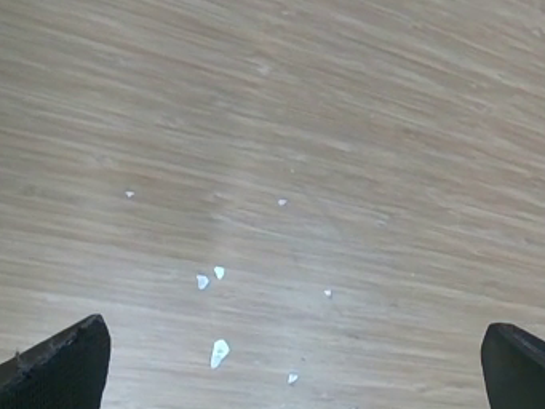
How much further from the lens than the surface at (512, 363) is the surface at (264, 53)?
0.217 m
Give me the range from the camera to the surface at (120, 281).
0.325 m
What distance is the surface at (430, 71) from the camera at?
0.374 m
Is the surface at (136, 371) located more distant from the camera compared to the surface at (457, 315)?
no
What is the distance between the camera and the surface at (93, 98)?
0.317 m
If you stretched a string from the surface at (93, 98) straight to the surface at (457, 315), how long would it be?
0.250 m
